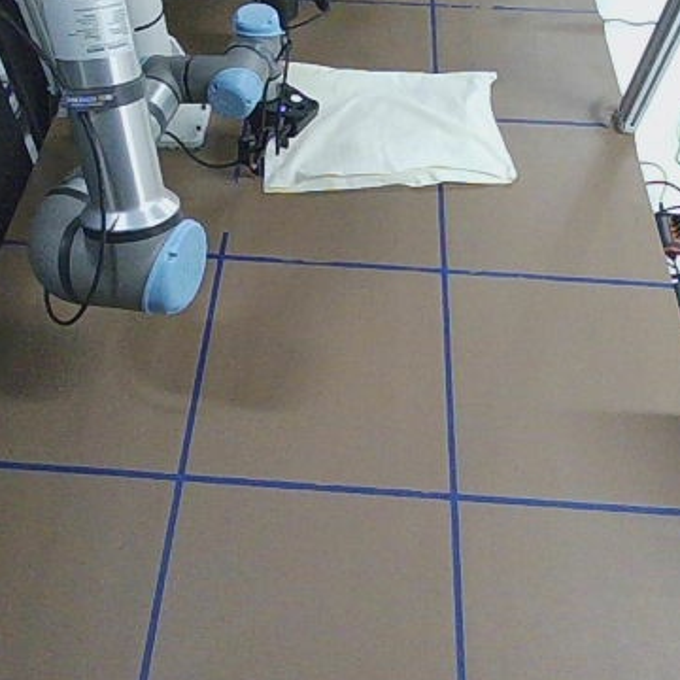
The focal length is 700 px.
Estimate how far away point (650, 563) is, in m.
0.95
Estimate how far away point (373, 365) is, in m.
1.13
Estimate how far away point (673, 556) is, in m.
0.96
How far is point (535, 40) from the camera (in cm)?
162.0
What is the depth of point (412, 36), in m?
1.62
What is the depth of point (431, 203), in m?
1.33
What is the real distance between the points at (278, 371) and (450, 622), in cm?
43.6
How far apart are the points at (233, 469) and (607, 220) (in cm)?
82.0
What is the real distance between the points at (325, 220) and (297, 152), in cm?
17.1
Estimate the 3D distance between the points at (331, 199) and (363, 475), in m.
0.54
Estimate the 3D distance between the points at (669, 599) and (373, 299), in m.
0.60
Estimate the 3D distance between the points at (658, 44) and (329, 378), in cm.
85.8
